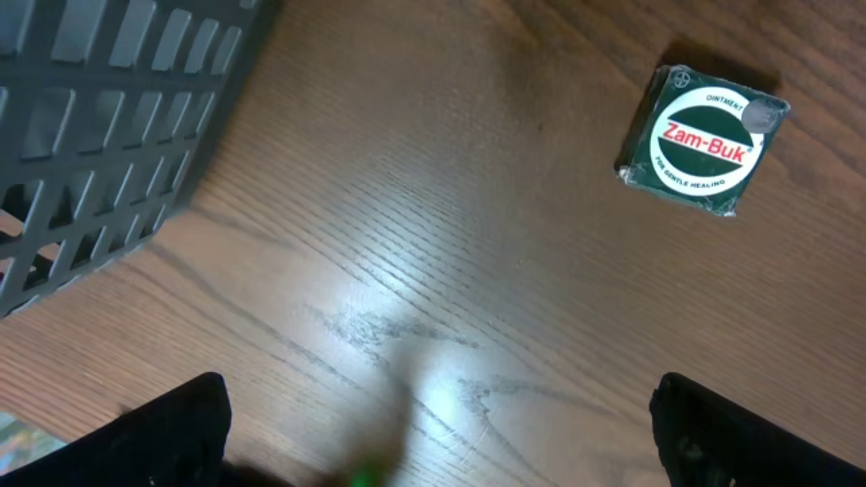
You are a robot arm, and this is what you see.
How do I reposition the tool tip sideways and up or down so it's aimed at the dark green Zam-Buk box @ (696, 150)? Give it in cm. Reply in plain English.
Answer: The end effector points straight at the dark green Zam-Buk box after shifting 13.7 cm right and 1.5 cm up.
How far must the end effector move forward until its tips are level with the dark green Zam-Buk box? Give it in cm. Reply in plain English.
Answer: The along-axis distance from the fingertips to the dark green Zam-Buk box works out to 15.8 cm.
